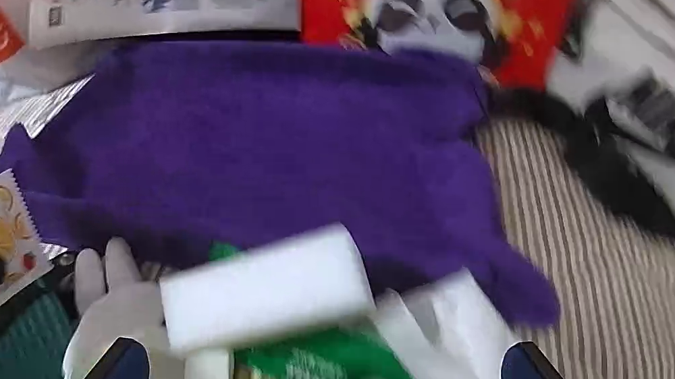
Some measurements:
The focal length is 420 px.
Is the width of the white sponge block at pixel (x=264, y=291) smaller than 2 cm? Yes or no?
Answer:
no
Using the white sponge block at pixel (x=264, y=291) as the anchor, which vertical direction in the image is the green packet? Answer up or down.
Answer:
down
